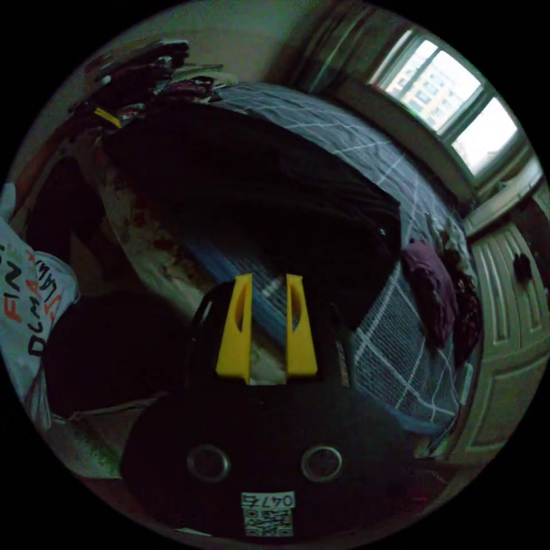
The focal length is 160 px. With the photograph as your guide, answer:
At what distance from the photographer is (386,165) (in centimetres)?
72.3

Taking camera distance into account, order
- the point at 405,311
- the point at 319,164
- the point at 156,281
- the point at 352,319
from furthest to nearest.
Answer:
the point at 319,164 > the point at 405,311 > the point at 352,319 > the point at 156,281

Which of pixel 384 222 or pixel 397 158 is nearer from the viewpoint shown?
pixel 384 222

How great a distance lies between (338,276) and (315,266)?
5.5 cm

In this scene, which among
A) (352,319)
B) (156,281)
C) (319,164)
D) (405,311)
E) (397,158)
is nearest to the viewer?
(156,281)

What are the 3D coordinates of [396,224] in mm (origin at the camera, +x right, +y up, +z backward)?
(408, 176, -436)

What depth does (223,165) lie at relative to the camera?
0.333 m

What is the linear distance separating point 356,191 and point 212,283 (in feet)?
1.660

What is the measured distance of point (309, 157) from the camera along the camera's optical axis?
44.3cm

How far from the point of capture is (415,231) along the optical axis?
1.746 feet

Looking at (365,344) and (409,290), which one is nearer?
(365,344)

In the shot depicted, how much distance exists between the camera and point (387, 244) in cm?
40.1

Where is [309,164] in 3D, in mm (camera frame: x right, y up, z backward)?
(106, 350, -429)

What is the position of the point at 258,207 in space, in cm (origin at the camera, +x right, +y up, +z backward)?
(-3.6, 14.3, -31.7)

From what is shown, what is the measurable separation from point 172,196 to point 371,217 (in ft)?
1.749

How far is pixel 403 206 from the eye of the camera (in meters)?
0.571

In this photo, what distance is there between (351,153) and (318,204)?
1.852ft

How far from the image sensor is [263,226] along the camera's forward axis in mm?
307

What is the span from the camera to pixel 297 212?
1.107ft

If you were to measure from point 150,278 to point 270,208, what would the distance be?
277 millimetres

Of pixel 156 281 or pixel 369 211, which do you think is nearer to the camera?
pixel 156 281

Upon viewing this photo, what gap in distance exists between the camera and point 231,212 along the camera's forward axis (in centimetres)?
30.0

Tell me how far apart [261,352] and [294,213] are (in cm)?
28.4
